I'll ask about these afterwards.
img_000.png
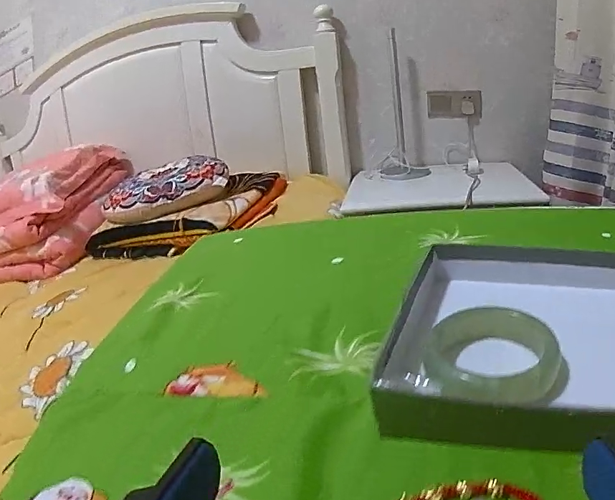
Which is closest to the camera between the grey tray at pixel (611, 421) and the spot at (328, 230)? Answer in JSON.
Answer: {"value": "grey tray at pixel (611, 421)"}
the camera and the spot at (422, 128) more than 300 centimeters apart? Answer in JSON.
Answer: {"value": false}
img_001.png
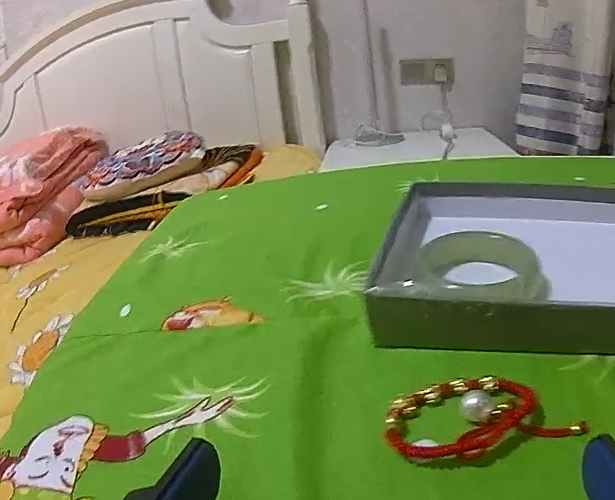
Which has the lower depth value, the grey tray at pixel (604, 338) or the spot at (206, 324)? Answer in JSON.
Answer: {"value": "grey tray at pixel (604, 338)"}
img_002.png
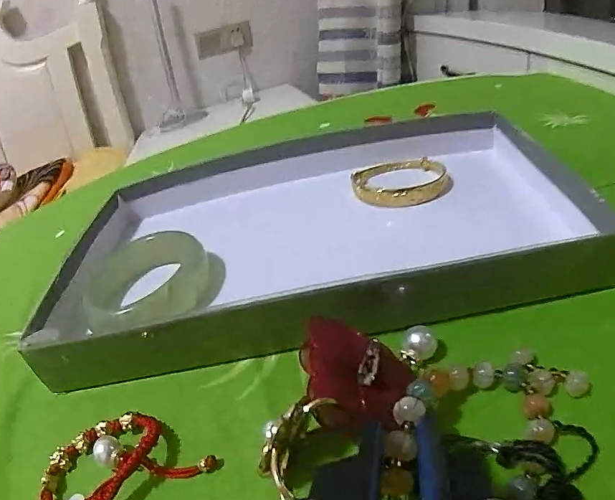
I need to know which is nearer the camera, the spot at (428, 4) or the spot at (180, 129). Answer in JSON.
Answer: {"value": "spot at (428, 4)"}
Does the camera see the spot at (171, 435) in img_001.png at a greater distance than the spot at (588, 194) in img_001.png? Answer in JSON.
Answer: {"value": false}
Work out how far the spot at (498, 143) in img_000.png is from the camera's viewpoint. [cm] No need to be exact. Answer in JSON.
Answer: {"value_cm": 134}
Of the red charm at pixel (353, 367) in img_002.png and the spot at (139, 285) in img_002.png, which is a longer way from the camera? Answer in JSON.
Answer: {"value": "spot at (139, 285) in img_002.png"}
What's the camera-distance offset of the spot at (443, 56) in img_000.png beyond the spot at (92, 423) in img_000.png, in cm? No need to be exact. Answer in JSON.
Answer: {"value_cm": 102}
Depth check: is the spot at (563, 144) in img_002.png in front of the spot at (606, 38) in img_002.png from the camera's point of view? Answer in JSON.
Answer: {"value": true}
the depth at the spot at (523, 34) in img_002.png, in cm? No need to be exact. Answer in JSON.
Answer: {"value_cm": 56}
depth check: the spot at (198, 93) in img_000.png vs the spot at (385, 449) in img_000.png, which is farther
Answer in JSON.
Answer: {"value": "spot at (198, 93) in img_000.png"}
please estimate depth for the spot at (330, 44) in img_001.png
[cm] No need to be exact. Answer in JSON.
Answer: {"value_cm": 134}
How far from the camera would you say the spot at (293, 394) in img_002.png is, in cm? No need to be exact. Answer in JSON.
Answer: {"value_cm": 17}
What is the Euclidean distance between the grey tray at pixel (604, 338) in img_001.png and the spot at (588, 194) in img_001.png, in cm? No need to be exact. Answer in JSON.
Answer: {"value_cm": 17}
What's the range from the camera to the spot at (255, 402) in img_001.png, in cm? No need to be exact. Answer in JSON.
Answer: {"value_cm": 21}
